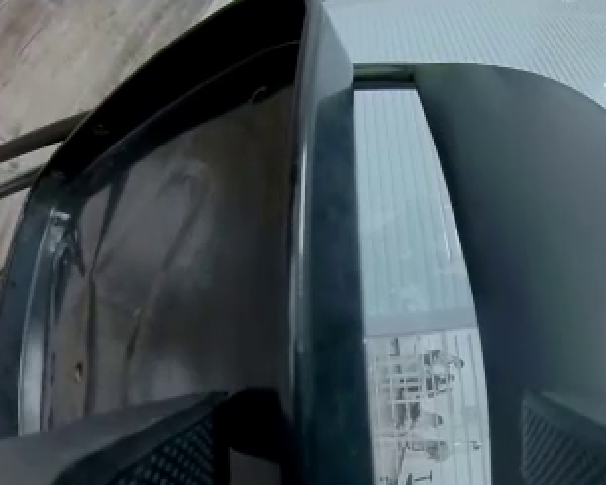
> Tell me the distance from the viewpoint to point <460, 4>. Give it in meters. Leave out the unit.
0.659
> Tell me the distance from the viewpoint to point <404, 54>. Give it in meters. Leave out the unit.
0.650
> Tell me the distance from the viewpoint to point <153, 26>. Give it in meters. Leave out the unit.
0.859
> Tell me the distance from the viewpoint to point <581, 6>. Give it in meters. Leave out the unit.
0.511
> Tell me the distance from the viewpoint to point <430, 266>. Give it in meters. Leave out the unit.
0.449
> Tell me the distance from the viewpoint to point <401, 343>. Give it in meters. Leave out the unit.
0.416
